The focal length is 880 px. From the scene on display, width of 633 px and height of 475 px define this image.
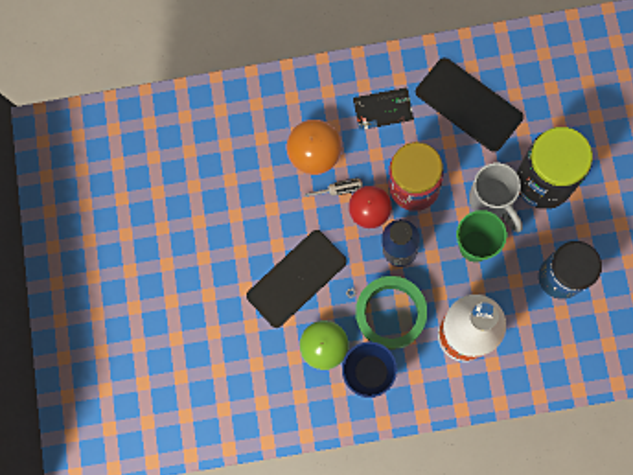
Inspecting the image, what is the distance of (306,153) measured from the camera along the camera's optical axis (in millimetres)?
1269

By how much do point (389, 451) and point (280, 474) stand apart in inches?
10.27

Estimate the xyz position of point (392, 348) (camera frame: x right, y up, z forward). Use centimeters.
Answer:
(11.1, -16.1, 126.5)

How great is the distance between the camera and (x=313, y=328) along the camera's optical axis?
1239mm

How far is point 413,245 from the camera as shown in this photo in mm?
1196

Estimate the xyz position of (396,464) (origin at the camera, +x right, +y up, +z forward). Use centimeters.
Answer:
(18.9, -53.2, 205.9)

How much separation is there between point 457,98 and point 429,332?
35.8 cm

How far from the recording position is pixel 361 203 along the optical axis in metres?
1.26

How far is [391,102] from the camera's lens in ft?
4.42

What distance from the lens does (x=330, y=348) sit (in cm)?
122.4

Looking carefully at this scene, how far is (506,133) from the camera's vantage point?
1314mm

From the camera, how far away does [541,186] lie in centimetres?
118.3

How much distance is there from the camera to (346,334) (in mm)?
1289

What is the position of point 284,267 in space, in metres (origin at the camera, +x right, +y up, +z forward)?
(-0.047, -0.045, 1.306)

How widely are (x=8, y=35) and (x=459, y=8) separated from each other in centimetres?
118.9
